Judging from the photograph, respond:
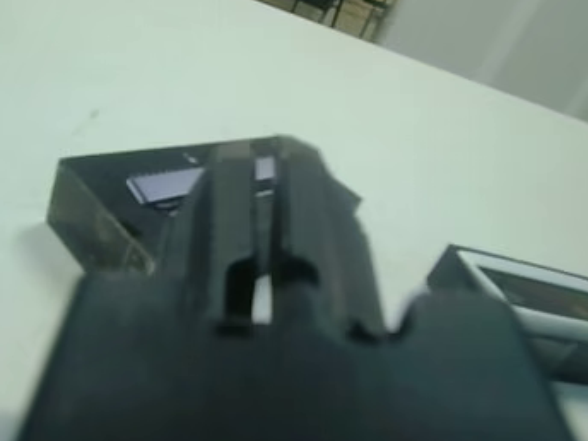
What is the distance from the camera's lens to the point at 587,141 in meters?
0.705

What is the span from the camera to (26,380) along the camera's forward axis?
0.394ft

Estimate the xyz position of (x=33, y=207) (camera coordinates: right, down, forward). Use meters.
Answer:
(-0.090, -0.004, 0.168)

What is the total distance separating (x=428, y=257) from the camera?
25.4 centimetres

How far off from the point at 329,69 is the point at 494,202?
0.715ft

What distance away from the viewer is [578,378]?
214 millimetres

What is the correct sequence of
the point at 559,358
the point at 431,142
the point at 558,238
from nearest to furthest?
the point at 559,358, the point at 558,238, the point at 431,142

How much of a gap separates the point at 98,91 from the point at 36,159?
0.083m

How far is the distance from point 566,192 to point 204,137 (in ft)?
1.124

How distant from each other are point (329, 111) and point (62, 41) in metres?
0.191

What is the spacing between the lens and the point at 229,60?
1.292 feet

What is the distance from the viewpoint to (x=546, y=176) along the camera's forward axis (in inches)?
18.56

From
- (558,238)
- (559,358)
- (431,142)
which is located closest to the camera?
(559,358)

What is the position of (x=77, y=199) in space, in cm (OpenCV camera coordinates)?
(-6.7, -0.7, 15.2)

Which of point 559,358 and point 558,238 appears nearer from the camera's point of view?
point 559,358

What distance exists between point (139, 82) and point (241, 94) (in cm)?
7.5

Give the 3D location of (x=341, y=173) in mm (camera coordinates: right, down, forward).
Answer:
(27, -28, 295)

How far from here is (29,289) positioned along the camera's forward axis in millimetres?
141

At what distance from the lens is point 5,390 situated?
11.6 cm

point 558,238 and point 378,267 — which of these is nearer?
point 378,267

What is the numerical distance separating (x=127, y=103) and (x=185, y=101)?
41mm

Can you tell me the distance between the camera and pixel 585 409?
0.668 ft
